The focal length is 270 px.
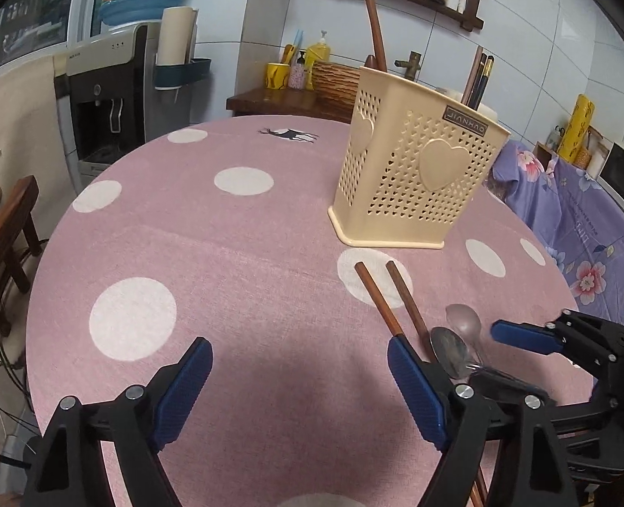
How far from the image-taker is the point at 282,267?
21.0cm

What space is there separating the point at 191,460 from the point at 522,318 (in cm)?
33.9

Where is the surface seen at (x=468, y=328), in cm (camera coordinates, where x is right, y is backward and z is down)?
(14.3, -20.2, 6.6)

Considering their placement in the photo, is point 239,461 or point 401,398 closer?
point 239,461

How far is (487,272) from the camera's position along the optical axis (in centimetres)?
27.2

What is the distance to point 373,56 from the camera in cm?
17.3

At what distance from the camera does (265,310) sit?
17.8 centimetres

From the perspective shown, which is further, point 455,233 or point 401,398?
point 455,233

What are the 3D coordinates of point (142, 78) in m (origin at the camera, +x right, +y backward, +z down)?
(-0.418, -0.454, -0.454)

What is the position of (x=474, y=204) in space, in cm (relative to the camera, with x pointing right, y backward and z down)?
(30.4, -41.9, -9.5)

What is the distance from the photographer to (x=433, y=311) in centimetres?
20.9

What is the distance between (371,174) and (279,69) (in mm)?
901

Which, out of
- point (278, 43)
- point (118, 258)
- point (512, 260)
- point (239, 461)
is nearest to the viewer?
point (239, 461)

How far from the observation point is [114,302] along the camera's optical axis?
0.151 meters

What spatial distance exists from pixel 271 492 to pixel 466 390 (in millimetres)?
110

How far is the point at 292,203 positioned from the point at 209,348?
0.663ft

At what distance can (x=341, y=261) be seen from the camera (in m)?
0.230

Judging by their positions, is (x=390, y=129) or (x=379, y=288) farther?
(x=379, y=288)

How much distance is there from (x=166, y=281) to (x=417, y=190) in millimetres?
221

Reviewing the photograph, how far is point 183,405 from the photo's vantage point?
0.074 meters

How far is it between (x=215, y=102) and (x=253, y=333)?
837mm

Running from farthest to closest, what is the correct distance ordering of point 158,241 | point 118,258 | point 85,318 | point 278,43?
point 278,43 → point 158,241 → point 118,258 → point 85,318

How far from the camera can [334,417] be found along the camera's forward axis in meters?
0.133
